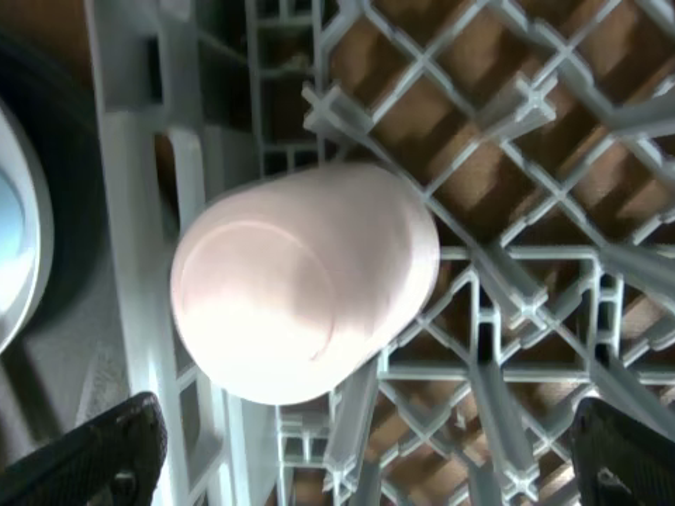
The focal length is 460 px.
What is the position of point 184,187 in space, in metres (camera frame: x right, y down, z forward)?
(-0.049, -0.021, 0.151)

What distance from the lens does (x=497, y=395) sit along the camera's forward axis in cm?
17.0

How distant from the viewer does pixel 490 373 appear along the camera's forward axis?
19.0 centimetres

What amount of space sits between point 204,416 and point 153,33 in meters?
0.127

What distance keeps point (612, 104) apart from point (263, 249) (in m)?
0.155

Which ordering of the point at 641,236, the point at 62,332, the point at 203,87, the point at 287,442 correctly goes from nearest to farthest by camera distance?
the point at 203,87 < the point at 641,236 < the point at 287,442 < the point at 62,332

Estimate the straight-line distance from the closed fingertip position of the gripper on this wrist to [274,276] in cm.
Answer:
4.0

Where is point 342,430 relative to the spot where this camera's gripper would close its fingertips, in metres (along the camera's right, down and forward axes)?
(-0.003, 0.025, 0.057)

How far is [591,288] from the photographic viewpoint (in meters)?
0.187

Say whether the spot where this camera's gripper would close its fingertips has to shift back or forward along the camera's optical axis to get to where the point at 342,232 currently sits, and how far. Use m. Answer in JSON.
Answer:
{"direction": "forward", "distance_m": 0.020}

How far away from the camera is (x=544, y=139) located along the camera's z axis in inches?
7.45

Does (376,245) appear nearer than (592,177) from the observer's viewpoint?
Yes

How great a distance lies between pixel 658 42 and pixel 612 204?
6.6cm

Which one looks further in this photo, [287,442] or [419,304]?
[287,442]

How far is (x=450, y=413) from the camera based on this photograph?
0.214 meters

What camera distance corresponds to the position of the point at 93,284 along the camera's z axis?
0.243 meters

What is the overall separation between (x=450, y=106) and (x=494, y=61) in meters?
0.025

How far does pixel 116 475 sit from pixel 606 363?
0.627ft

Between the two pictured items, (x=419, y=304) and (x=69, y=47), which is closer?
(x=419, y=304)

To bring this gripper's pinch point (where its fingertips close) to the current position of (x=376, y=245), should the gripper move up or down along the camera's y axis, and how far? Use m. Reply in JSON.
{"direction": "up", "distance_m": 0.037}

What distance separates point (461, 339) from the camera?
0.204 metres

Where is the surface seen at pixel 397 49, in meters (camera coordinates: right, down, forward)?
(0.026, -0.087, 0.193)

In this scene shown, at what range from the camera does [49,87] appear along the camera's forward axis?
0.746ft

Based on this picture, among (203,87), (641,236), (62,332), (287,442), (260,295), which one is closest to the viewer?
(260,295)

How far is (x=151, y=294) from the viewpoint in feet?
0.430

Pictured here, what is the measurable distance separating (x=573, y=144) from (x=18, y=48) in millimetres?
249

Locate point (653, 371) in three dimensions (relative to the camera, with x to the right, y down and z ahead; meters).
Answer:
(0.136, 0.051, 0.188)
